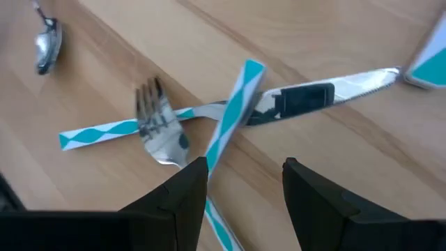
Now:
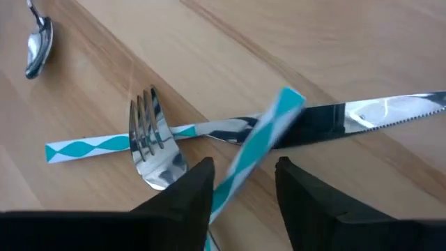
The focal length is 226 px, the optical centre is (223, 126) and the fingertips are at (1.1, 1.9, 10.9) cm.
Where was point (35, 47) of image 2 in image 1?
[44, 46]
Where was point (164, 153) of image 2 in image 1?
[169, 133]
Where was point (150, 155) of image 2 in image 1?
[157, 136]
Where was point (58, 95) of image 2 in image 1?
[68, 88]
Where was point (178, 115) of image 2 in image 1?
[178, 100]
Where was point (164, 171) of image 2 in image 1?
[170, 147]
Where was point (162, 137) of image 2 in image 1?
[166, 120]
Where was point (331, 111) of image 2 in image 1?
[303, 89]
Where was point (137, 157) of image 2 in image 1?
[145, 138]
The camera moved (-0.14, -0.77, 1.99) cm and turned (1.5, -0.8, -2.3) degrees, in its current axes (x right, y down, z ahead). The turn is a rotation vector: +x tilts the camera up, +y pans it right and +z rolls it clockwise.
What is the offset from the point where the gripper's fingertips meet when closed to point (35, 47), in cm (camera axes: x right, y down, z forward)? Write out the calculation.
Same point in image 1: (44, 46)
Lens distortion: small
With the camera's turn undone = (44, 46) rotated by (-1.5, 0.8, 2.3) degrees = (54, 47)
Parallax in x = 54 − 35 = 19 px
Pixels from centre = 54 − 223 = -169 px
Depth = (focal length × move right − pixels from centre × move ahead) / parallax = (226 × (-0.14) − (-169) × 1.99) / 19 = (-31.64 − (-336.31)) / 19 = 304.67 / 19 = 16.0 cm
Right of the camera ≈ -13.6 cm
Down from the camera ≈ -5.7 cm
Offset = (right, down, depth) − fingertips = (-13.6, -5.7, 16.0) − (1.1, 1.9, 10.9) = (-14.7, -7.6, 5.1) cm
Between the fingers? no
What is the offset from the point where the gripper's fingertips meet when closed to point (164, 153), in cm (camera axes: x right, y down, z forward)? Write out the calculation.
Same point in image 1: (169, 133)
Lens distortion: small
With the camera's turn undone = (169, 133) rotated by (-1.5, 0.8, 2.3) degrees = (172, 137)
Parallax in y = 137 − 153 = -16 px
Pixels from centre = 137 − 126 = 11 px
Depth = (focal length × move down − pixels from centre × move ahead) / parallax = (226 × (-0.77) − 11 × 1.99) / (-16) = (-174.02 − 21.89) / (-16) = -195.91 / (-16) = 12.2 cm
Right of the camera = (x − centre x) × depth / focal length = (164 − 223) × 12.2 / 226 = -3.2 cm
Down from the camera = (y − centre y) × depth / focal length = (153 − 126) × 12.2 / 226 = 1.5 cm
Offset = (right, down, depth) − fingertips = (-3.2, 1.5, 12.2) − (1.1, 1.9, 10.9) = (-4.3, -0.4, 1.3) cm
Between the fingers? maybe
